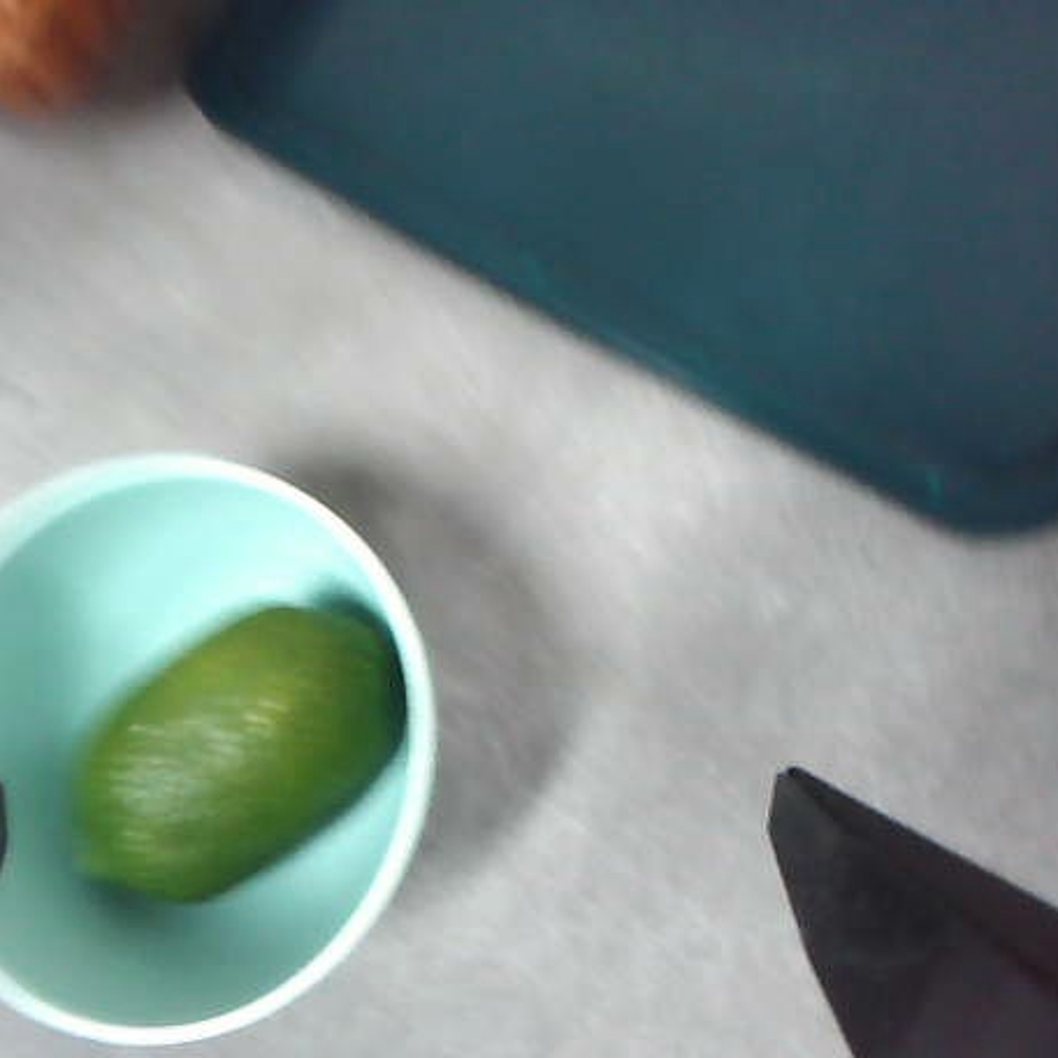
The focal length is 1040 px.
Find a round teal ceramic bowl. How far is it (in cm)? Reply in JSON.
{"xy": [133, 555], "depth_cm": 25.9}
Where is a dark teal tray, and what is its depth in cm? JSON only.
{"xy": [829, 209], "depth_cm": 26.0}
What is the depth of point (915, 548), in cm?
24.4
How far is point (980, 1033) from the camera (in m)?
0.09
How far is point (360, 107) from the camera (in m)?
0.30
